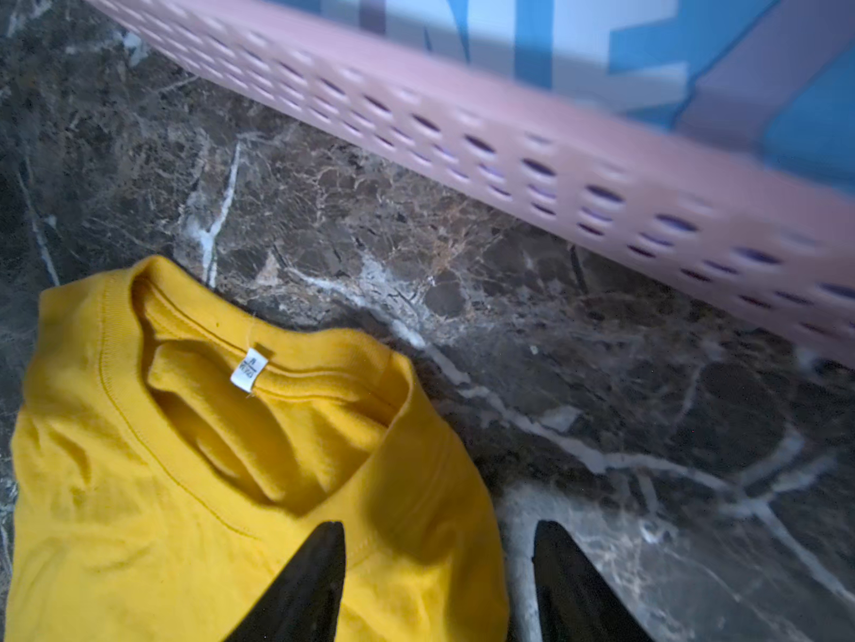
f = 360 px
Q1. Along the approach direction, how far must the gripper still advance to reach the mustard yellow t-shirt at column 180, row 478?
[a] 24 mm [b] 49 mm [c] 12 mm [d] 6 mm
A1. [b] 49 mm

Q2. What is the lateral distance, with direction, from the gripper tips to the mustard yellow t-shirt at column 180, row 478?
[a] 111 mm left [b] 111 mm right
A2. [a] 111 mm left

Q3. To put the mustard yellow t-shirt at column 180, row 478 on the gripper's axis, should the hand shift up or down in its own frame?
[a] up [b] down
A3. [b] down

